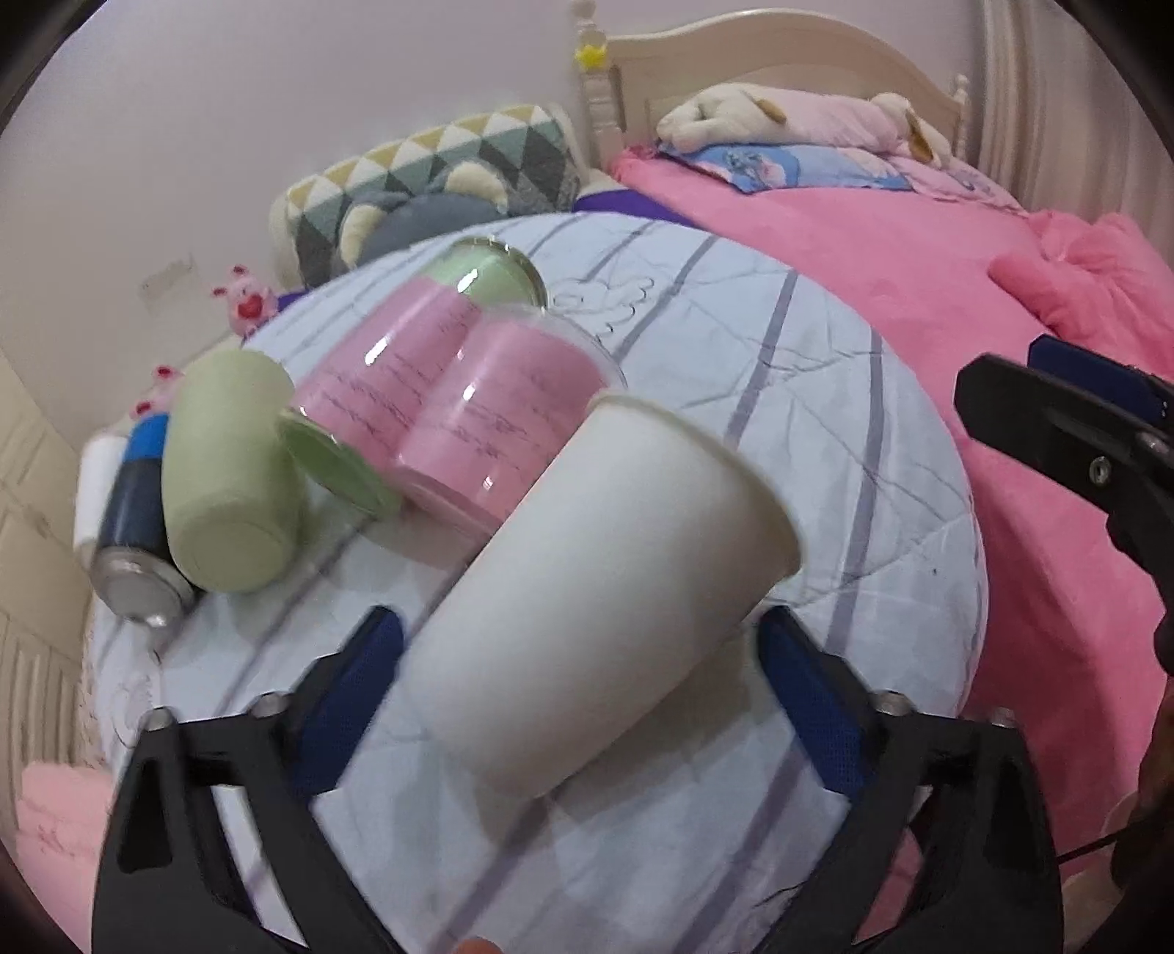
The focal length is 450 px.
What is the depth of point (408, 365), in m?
0.154
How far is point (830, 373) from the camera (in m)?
0.189
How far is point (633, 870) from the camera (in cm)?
8.7
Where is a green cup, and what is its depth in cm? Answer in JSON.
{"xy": [234, 488], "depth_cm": 13.3}
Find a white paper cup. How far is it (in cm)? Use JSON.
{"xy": [637, 555], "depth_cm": 8.4}
